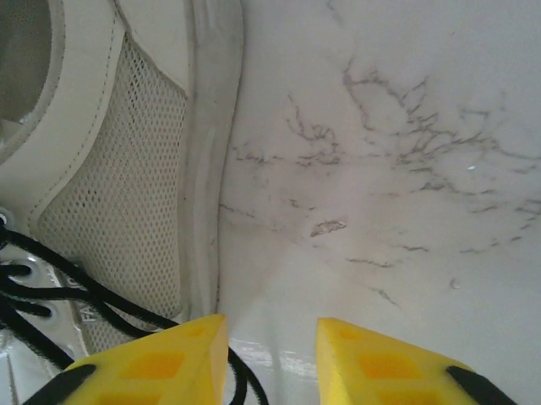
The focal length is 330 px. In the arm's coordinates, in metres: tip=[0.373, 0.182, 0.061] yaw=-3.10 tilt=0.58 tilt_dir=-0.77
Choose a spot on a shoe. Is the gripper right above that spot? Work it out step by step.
Shoe: at (119, 88)
Spot straight below the gripper: (320, 290)
Gap right in the image: about -0.047 m
Gap up in the image: about 0.072 m
Image right, in the arm's axes = (cos(yaw), sin(yaw)) = (cos(-3.10), sin(-3.10)) = (-0.999, -0.042)
Image up, in the arm's axes = (-sin(yaw), cos(yaw)) = (0.042, -0.999)
Move = gap right * image right + gap up * image up = -0.047 * (-0.999, -0.042) + 0.072 * (0.042, -0.999) = (0.050, -0.070) m
Target = tip + move = (0.373, 0.182) + (0.050, -0.070) = (0.423, 0.112) m
Length of the move = sqrt(0.050^2 + (-0.070)^2) = 0.086 m
Lined up (within 0.02 m)? 0.086 >= 0.02, so no
